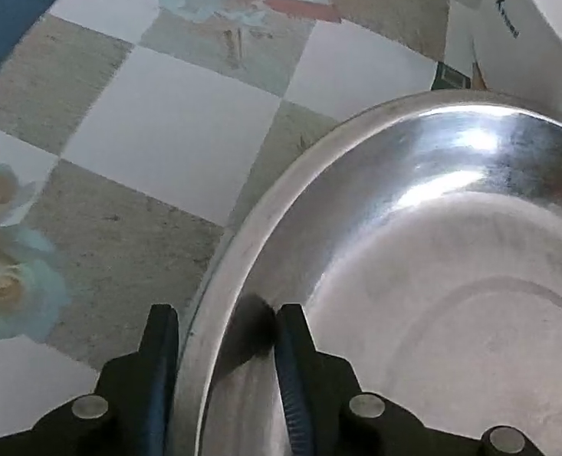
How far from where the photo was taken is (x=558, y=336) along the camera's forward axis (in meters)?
0.158

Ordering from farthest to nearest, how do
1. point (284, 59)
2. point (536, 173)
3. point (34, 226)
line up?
1. point (284, 59)
2. point (536, 173)
3. point (34, 226)

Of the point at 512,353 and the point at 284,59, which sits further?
the point at 284,59

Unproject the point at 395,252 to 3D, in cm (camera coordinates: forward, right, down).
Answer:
(15.5, 3.9, 0.8)

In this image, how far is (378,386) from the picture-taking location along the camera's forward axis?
0.456 ft

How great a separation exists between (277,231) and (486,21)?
0.539ft

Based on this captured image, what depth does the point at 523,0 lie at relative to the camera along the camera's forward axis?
16.2 centimetres

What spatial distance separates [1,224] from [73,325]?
46 millimetres

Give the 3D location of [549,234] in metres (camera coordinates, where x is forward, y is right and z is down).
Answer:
(0.173, 0.112, 0.004)

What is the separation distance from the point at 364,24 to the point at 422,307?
0.141 m

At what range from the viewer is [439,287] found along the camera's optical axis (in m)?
0.155

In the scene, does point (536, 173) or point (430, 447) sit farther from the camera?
point (536, 173)

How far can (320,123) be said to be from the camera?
0.609ft

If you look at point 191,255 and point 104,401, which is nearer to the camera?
point 104,401

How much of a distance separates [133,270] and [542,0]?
257 millimetres

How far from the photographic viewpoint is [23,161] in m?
0.154

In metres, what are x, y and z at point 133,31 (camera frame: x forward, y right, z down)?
(0.185, -0.063, -0.086)

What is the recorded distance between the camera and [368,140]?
0.438ft

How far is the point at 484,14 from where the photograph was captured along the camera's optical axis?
202mm

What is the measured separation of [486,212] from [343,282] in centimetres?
6.6

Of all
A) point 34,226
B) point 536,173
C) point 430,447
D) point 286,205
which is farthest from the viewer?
point 536,173

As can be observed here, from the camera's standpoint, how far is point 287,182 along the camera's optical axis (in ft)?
0.403

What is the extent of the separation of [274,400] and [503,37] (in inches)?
7.03
